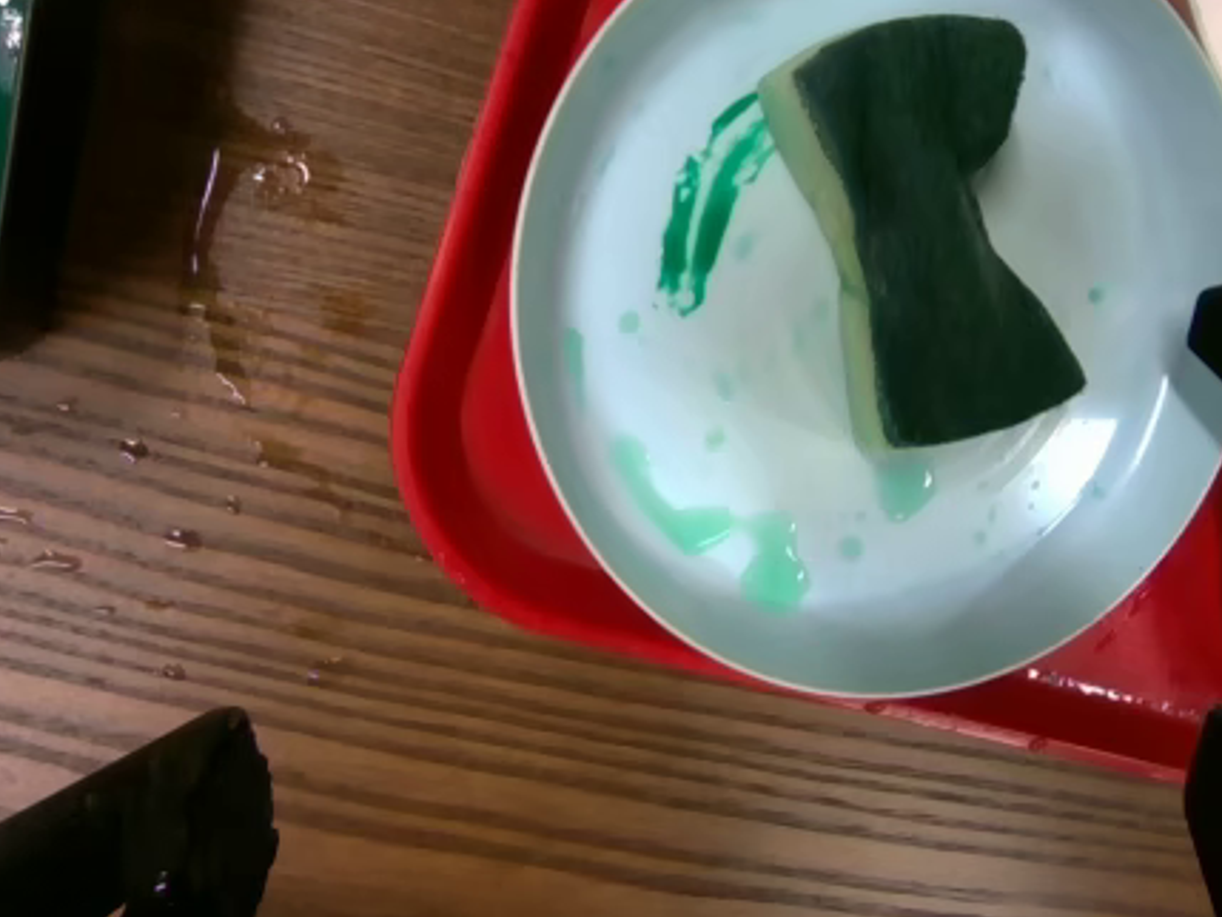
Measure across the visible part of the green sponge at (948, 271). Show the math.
True size ≈ 8.7 cm
Endpoints: (880, 27), (993, 427)
Size in the image = sqrt((993 - 880)^2 + (427 - 27)^2) = 416 px
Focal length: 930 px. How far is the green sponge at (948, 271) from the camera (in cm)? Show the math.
Distance = focal length * true size / size in the image = 930 * 8.7 / 416 = 19.4 cm
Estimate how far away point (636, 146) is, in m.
0.209
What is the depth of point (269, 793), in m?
0.098
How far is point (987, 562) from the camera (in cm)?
24.3
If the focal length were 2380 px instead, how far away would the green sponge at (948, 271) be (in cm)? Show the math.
Distance = focal length * true size / size in the image = 2380 * 8.7 / 416 = 49.8 cm
